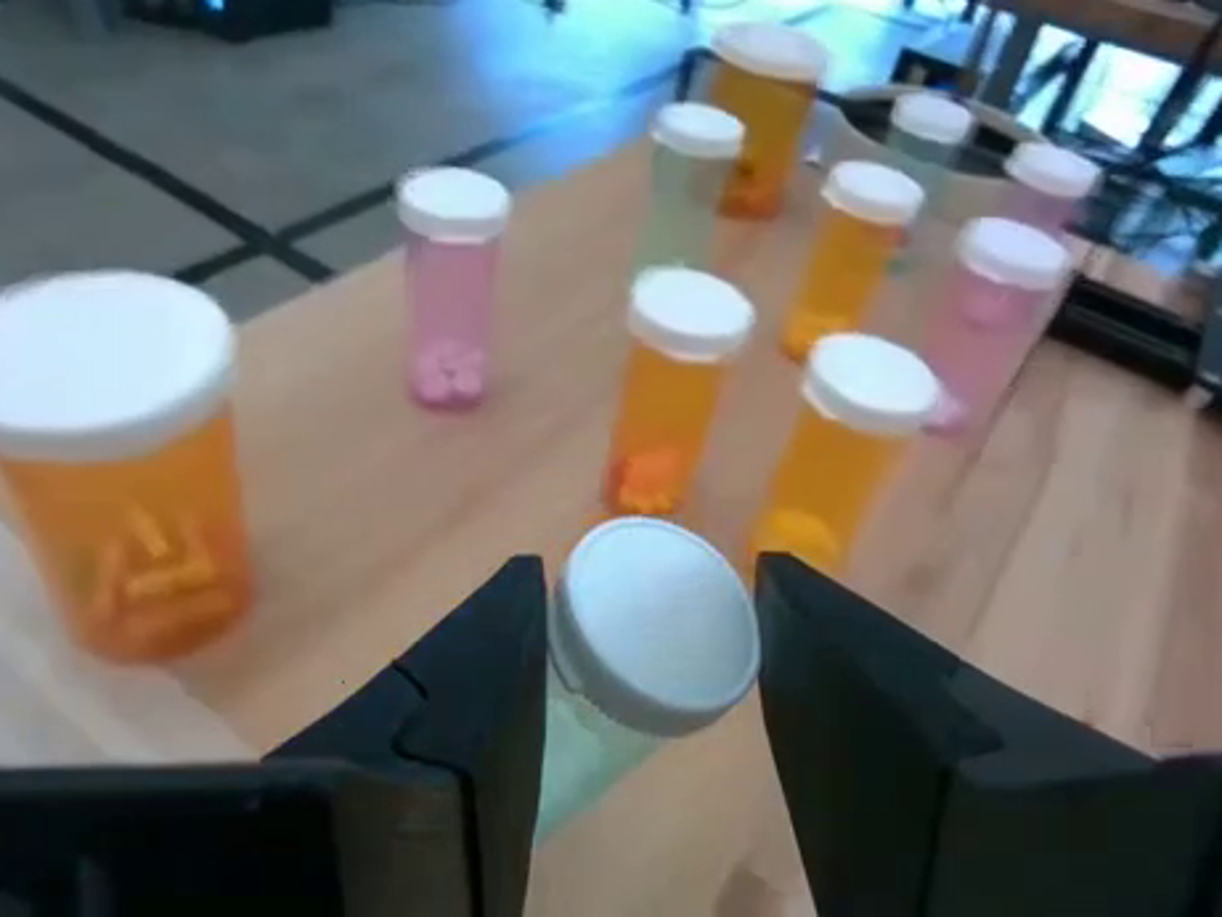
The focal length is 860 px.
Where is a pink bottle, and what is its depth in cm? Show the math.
Location: (454, 202)
Endpoints: (454, 168), (454, 409)
Size in pixels = 409 - 168 = 241 px
True size ≈ 6.6 cm
Distance from the camera = focal length × true size / size in pixels = 860 × 6.6 / 241 = 23.6 cm
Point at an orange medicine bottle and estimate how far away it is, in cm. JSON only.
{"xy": [690, 308], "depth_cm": 19.0}
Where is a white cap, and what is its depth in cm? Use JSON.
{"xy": [653, 616], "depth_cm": 9.8}
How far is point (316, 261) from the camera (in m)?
2.130
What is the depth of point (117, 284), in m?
0.160
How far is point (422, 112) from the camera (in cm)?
285.8
